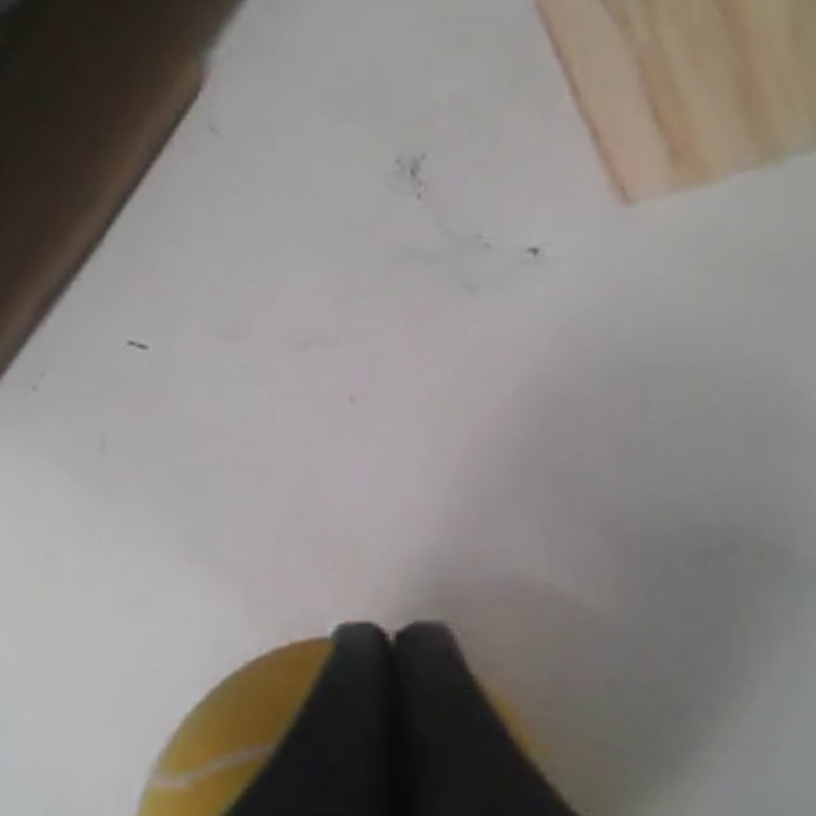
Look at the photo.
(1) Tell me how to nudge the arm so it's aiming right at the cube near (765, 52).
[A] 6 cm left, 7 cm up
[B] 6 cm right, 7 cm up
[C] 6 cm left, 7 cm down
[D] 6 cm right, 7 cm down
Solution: [B]
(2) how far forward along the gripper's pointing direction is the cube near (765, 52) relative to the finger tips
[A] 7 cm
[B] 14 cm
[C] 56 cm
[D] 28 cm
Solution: [A]
